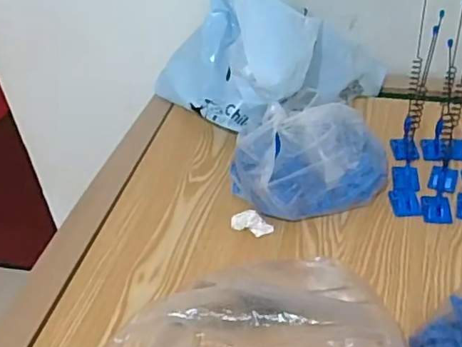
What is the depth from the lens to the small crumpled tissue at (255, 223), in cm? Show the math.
Edge pixels: (231, 216), (273, 230)
True size across the line of sight ≈ 5.5 cm
Size in pixels = √((273 - 231)² + (230 - 216)²) = 44 px
Focal length ≈ 540 px
Distance = focal length · true size / size in pixels = 540 · 5.5 / 44 = 67.5 cm
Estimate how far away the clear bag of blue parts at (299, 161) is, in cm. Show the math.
Edge pixels: (231, 163), (388, 163)
True size across the line of sight ≈ 20.0 cm
Size in pixels = 388 - 231 = 157 px
Distance = focal length · true size / size in pixels = 540 · 20.0 / 157 = 68.8 cm
